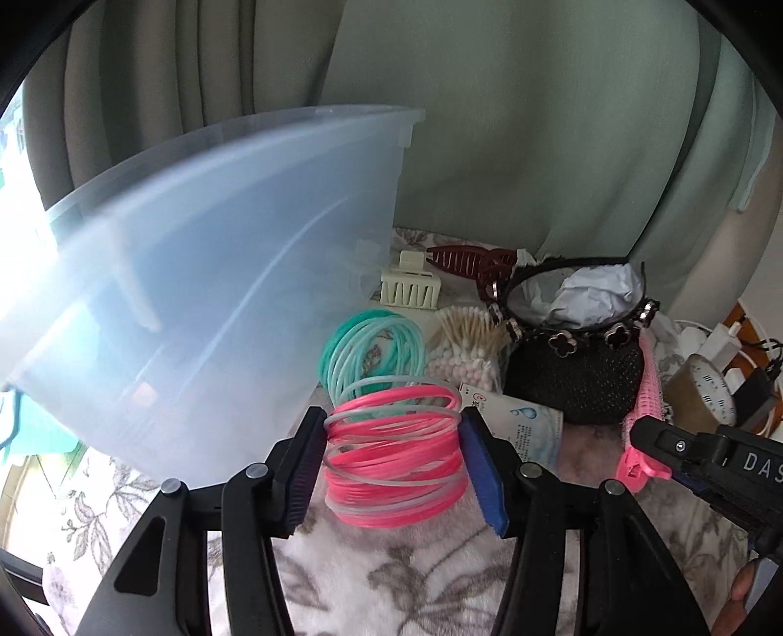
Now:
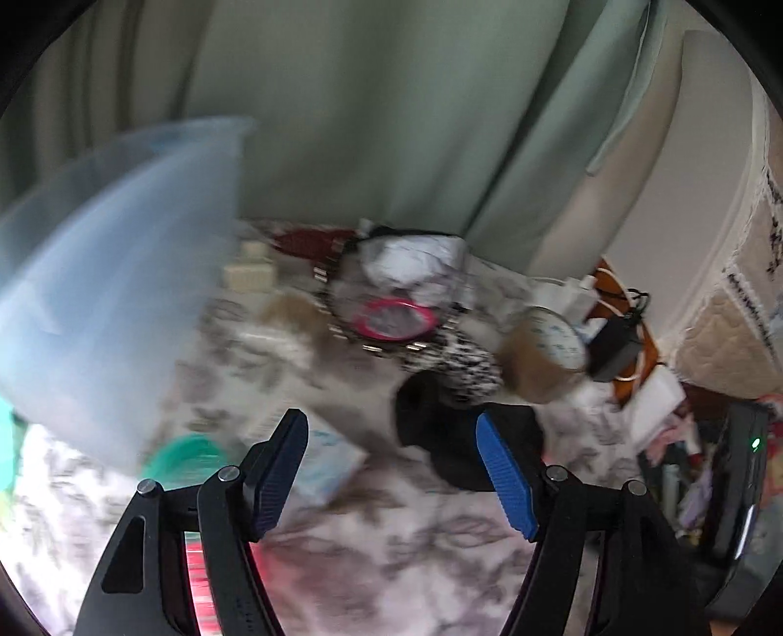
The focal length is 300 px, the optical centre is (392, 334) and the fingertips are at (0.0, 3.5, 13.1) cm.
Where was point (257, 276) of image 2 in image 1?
[418, 290]
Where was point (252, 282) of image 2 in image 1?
[411, 297]
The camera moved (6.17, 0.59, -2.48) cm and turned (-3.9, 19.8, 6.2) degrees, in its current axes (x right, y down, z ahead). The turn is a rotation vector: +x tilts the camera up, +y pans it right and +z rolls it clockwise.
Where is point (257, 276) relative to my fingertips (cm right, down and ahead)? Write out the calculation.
In image 1: (418, 290)
Lens distortion: too large to triangulate
Estimated depth: about 25.9 cm
Right of the camera: about -12.8 cm
Down from the camera: about -5.5 cm
Offset = (right, down, depth) - fingertips = (-12.8, -5.5, 25.9) - (0.0, 3.5, 13.1) = (-12.8, -9.0, 12.8) cm
Between the fingers? no
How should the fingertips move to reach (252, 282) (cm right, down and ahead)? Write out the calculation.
In image 1: (411, 297)
Lens distortion: too large to triangulate
Estimated depth: about 26.1 cm
Right of the camera: about -13.4 cm
Down from the camera: about -5.0 cm
Offset = (right, down, depth) - fingertips = (-13.4, -5.0, 26.1) - (0.0, 3.5, 13.1) = (-13.4, -8.5, 13.0) cm
Between the fingers? no
